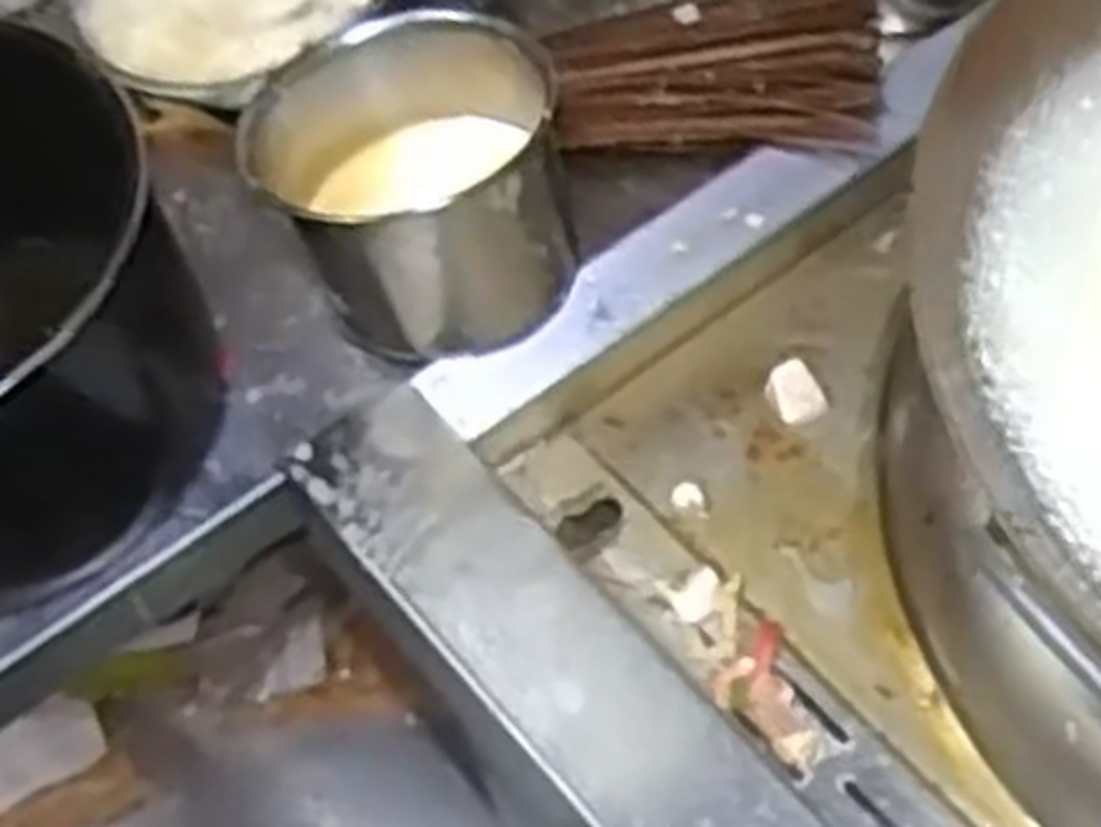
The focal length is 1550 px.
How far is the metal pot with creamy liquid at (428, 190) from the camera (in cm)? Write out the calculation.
Edge pixels: (406, 10), (408, 370)
Actual size: about 16.6 cm
Size in pixels = sqrt((408 - 406)^2 + (370 - 10)^2) = 360 px
Depth = focal length * actual size / size in pixels = 1550 * 16.6 / 360 = 71.5 cm
